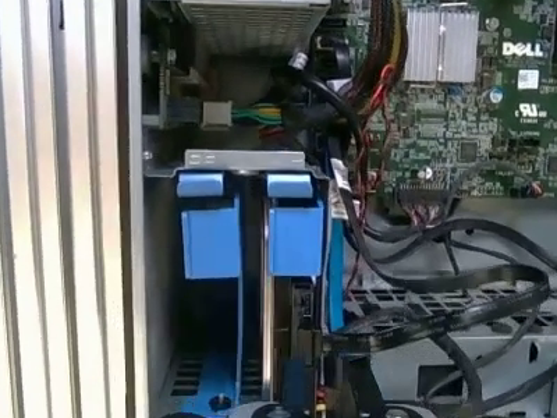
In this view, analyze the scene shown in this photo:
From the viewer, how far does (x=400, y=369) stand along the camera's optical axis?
0.279 meters

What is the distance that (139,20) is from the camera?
181 mm

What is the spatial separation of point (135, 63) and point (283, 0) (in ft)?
0.176

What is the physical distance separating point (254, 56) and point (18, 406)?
0.896ft

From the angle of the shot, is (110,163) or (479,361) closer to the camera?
(479,361)

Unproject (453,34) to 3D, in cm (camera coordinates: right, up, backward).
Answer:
(10.4, 10.4, -32.7)

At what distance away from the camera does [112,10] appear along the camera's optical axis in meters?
0.338

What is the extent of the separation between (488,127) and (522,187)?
4.4cm

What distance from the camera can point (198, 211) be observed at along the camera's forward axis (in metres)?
0.204

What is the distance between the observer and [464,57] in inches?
12.93

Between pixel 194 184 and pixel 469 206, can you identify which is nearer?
pixel 194 184

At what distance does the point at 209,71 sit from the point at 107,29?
81mm

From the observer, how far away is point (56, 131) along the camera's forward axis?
1.128 ft

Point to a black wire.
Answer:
(461, 321)

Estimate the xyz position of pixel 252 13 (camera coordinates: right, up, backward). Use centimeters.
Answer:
(-0.9, 7.1, -20.0)

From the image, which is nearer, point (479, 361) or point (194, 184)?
point (194, 184)

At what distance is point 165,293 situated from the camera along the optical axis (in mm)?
255

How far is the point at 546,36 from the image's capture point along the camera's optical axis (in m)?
0.338
